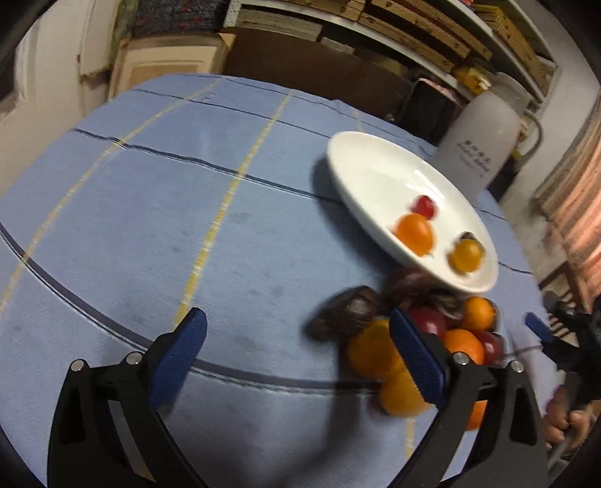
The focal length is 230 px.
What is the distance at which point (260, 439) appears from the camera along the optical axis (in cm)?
8.9

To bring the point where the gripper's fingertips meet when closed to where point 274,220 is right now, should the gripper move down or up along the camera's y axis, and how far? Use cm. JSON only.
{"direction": "up", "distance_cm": 5.7}

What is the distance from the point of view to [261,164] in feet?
0.750

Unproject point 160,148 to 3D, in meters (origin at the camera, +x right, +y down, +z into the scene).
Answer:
(-0.147, -0.106, 0.200)

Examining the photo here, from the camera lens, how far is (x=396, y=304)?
0.143 metres

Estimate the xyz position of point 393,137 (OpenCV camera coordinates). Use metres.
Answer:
(0.217, -0.247, 0.447)

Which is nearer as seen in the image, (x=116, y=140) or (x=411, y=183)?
(x=116, y=140)

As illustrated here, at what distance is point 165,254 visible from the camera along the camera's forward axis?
138 mm

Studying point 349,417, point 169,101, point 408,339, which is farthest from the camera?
point 169,101

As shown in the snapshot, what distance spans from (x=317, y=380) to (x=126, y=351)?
4.43 inches

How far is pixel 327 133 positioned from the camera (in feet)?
1.109

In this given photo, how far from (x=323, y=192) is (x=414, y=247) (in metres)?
0.105

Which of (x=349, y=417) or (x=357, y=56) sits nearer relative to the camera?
(x=349, y=417)

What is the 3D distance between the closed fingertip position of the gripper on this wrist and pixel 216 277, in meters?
0.055

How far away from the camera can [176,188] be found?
0.574 feet

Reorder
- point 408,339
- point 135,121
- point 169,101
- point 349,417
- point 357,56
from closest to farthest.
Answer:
point 408,339 → point 349,417 → point 135,121 → point 169,101 → point 357,56

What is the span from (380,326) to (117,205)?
21.1 centimetres

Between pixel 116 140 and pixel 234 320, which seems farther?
pixel 116 140

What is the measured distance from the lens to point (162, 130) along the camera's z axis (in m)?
0.222

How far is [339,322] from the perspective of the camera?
0.115 meters

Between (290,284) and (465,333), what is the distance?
13.6cm

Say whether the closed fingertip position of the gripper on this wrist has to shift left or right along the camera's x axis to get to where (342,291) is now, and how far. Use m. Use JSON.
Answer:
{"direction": "right", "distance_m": 0.033}

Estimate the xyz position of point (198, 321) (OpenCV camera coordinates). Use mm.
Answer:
(-45, 34, 95)

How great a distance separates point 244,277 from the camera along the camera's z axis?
0.484ft

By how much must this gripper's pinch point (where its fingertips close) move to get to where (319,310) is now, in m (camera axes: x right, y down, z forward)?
(0.015, 0.007, 0.019)

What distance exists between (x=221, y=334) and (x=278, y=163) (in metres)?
0.185

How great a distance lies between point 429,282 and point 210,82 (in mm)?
520
